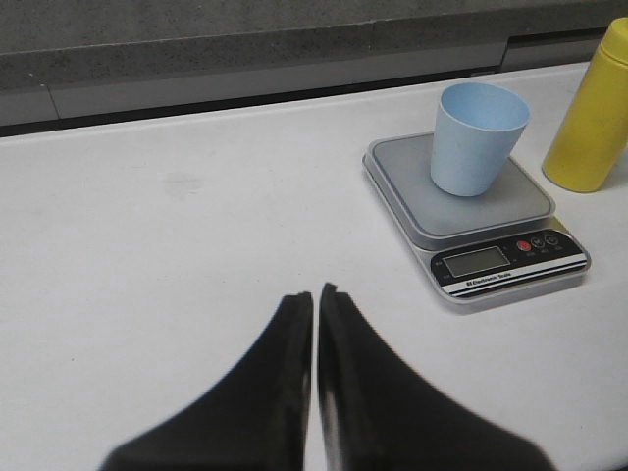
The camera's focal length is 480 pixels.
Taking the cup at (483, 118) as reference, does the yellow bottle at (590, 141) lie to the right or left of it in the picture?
right
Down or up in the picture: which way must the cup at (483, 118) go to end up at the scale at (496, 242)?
down
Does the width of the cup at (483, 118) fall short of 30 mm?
no
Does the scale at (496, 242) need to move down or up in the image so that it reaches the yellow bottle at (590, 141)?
up
